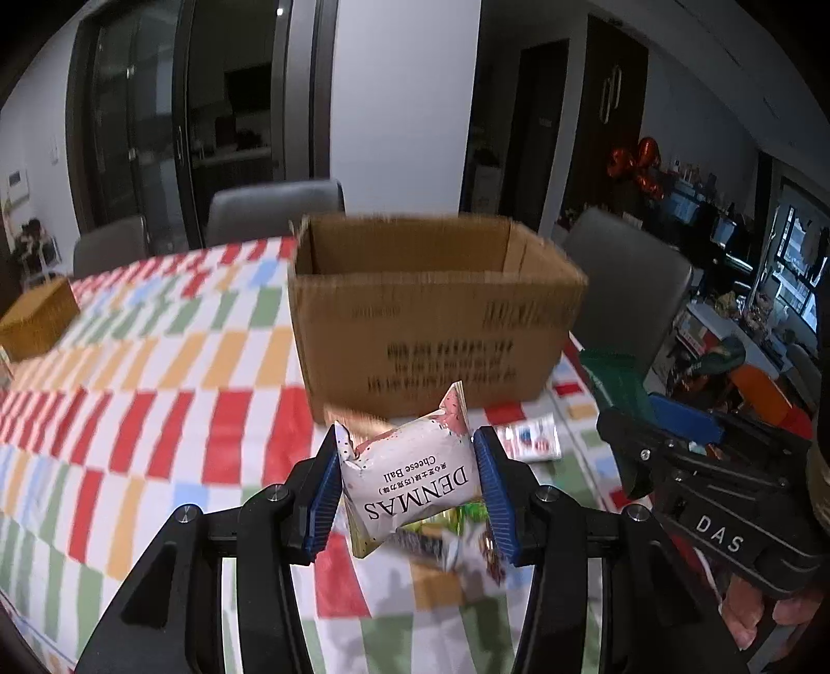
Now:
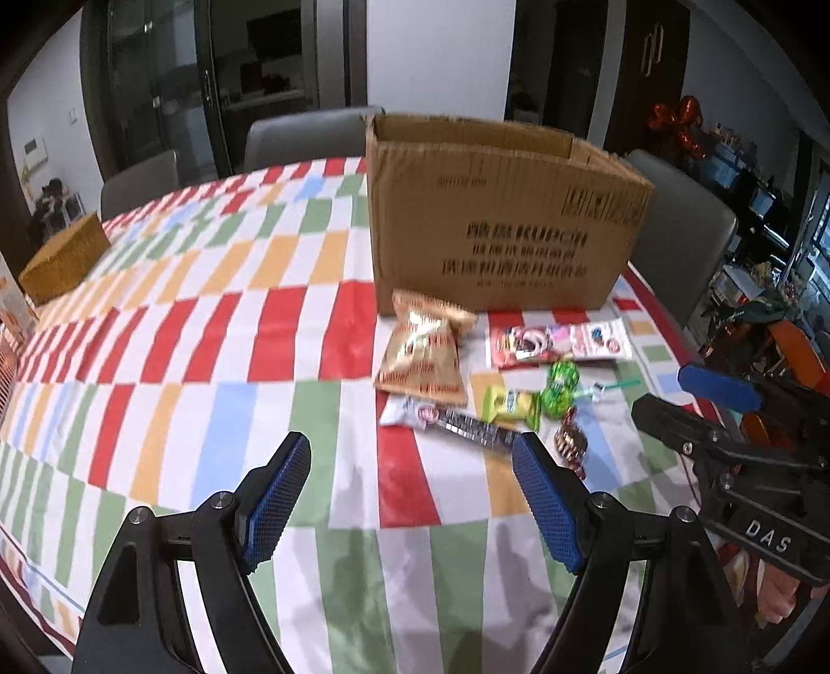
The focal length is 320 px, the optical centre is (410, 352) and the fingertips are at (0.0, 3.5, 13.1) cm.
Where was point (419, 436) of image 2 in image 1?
[349, 542]
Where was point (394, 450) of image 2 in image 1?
[328, 553]
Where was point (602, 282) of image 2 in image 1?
[535, 377]
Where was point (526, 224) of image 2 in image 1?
[446, 341]
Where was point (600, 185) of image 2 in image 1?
[523, 295]
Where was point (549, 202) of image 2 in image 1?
[468, 319]
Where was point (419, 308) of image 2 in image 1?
[346, 425]
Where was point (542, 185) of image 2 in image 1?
[459, 305]
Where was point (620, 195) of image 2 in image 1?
[546, 299]
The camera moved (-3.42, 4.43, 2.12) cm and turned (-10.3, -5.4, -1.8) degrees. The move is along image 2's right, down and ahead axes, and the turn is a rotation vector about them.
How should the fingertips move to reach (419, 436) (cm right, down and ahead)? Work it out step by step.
Same point in image 1: (349, 542)
Lens distortion: too large to triangulate
Estimated depth ≈ 21.0 cm
Right of the camera = (x − centre x) × depth / focal length = (419 − 410) × 21.0 / 320 = 0.6 cm
Down from the camera = (y − centre y) × depth / focal length = (436 − 352) × 21.0 / 320 = 5.5 cm
Offset = (right, down, depth) − fingertips = (0.6, 5.5, 21.0) − (0.0, 3.5, 13.1) = (0.6, 2.0, 7.9) cm
Between the fingers? no
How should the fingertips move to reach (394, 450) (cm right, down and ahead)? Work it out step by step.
Same point in image 1: (328, 553)
Lens distortion: too large to triangulate
Estimated depth ≈ 20.3 cm
Right of the camera ≈ -1.1 cm
Down from the camera ≈ 6.4 cm
Offset = (right, down, depth) − fingertips = (-1.1, 6.4, 20.3) − (0.0, 3.5, 13.1) = (-1.1, 2.9, 7.2) cm
Between the fingers? no
